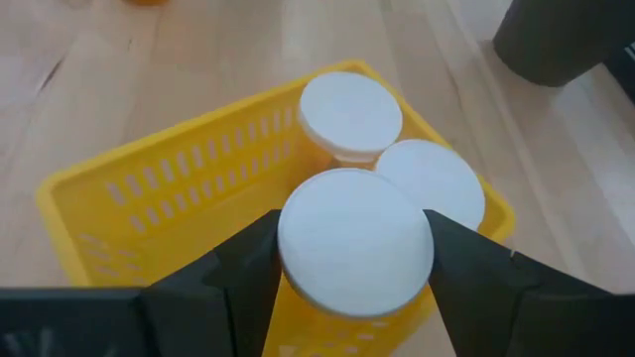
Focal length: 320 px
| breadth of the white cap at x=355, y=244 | 1.8 in |
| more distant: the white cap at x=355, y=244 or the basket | The basket |
